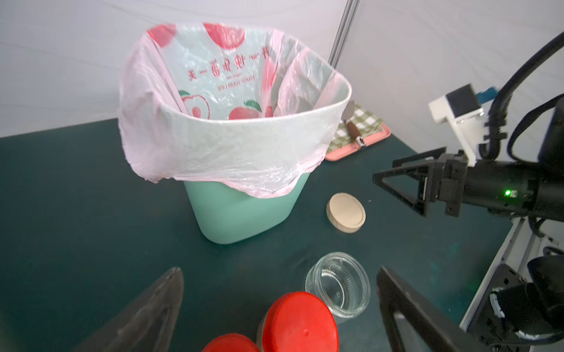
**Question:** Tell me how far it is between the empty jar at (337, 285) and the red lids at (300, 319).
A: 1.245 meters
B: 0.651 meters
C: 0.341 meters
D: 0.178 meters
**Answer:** D

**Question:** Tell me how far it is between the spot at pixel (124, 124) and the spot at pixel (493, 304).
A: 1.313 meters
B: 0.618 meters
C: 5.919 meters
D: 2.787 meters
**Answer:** B

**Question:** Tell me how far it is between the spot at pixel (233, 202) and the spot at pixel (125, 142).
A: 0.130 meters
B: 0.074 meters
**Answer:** A

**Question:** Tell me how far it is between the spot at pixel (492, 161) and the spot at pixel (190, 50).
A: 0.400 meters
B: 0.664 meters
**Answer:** A

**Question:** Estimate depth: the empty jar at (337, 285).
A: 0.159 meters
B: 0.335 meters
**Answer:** B

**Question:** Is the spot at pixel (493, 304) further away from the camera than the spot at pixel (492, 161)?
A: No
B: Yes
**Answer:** B

